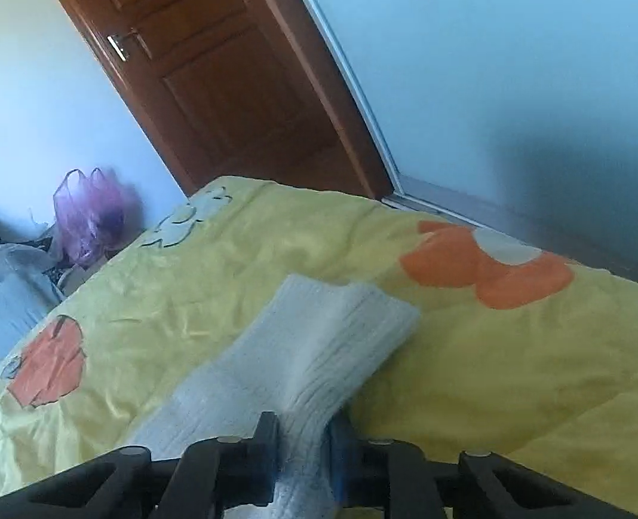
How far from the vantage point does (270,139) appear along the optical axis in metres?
2.09

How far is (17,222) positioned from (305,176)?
1320mm

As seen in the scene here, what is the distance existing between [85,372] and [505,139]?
71.0 centimetres

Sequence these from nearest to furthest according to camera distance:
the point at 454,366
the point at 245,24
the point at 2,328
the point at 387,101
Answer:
the point at 454,366, the point at 387,101, the point at 2,328, the point at 245,24

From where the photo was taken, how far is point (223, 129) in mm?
1978

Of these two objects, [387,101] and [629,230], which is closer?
[629,230]

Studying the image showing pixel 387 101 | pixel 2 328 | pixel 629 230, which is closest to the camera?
pixel 629 230

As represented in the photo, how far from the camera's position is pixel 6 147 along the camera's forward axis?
5.142 ft

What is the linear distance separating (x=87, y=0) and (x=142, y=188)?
93.6 centimetres

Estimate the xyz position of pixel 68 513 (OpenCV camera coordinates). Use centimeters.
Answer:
(-4.0, 3.9, 5.4)

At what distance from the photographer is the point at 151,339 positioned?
26.1 cm

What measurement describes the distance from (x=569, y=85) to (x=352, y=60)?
1.676 ft

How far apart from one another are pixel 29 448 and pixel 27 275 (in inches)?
56.60

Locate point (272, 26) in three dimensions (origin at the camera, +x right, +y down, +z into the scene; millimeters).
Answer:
(-207, -1127, 1933)

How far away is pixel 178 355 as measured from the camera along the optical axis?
23.1 centimetres

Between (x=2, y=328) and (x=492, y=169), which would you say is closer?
(x=492, y=169)

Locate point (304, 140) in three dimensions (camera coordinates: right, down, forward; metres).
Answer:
(-0.066, -0.588, 2.157)

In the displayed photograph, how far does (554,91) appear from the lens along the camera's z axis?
55.2cm

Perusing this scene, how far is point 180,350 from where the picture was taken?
0.23 meters

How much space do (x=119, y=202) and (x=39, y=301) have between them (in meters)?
0.53

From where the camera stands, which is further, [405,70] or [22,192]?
[22,192]

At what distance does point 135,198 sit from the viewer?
185.3 centimetres

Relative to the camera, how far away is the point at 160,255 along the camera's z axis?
0.38m
